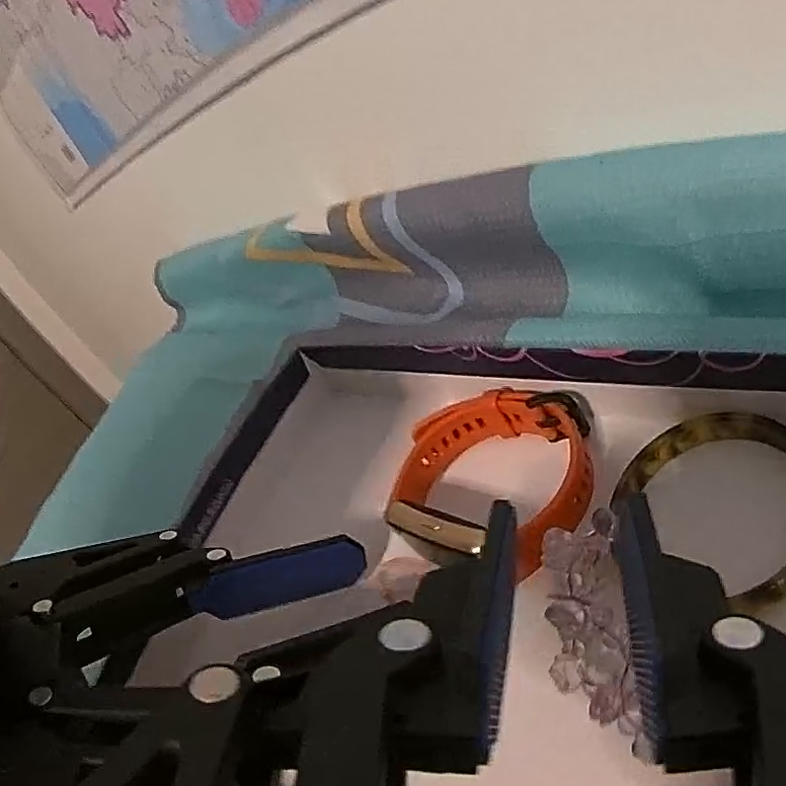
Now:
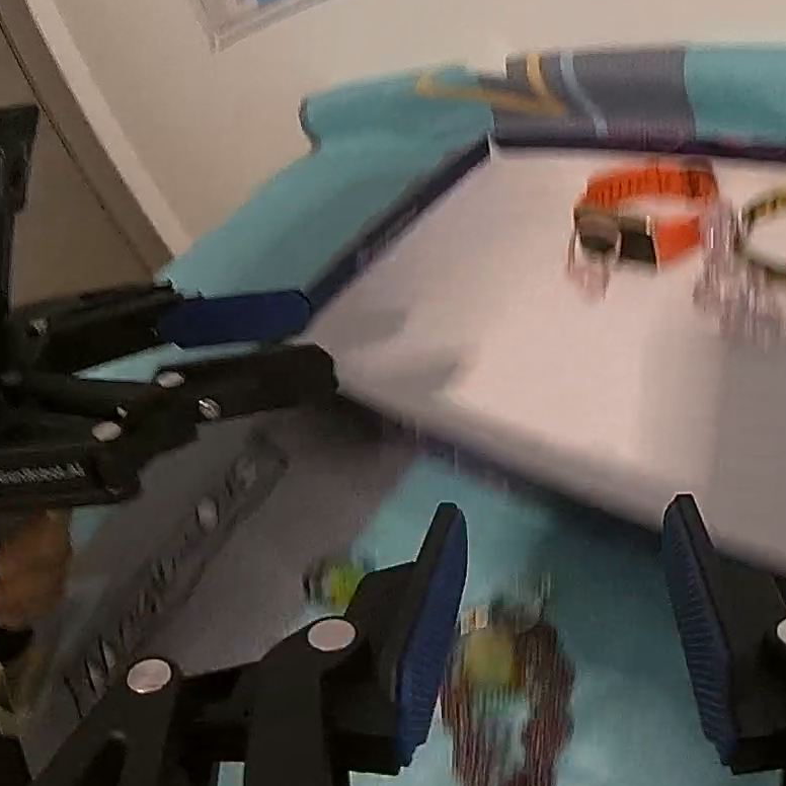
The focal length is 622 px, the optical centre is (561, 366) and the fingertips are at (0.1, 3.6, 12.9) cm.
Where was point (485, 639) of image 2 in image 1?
out of view
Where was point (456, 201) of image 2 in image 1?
[276, 453]
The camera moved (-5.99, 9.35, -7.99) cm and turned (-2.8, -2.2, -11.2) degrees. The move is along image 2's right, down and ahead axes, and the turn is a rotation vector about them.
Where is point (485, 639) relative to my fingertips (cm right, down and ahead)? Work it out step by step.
Match in image 1: out of view, so can't triangulate
Depth ≈ 16.1 cm
Right of the camera ≈ -2.1 cm
Down from the camera ≈ 7.6 cm
Offset = (right, down, depth) − fingertips = (-2.1, 7.6, 16.1) − (0.1, 3.6, 12.9) = (-2.2, 4.0, 3.2) cm
Between the fingers? no
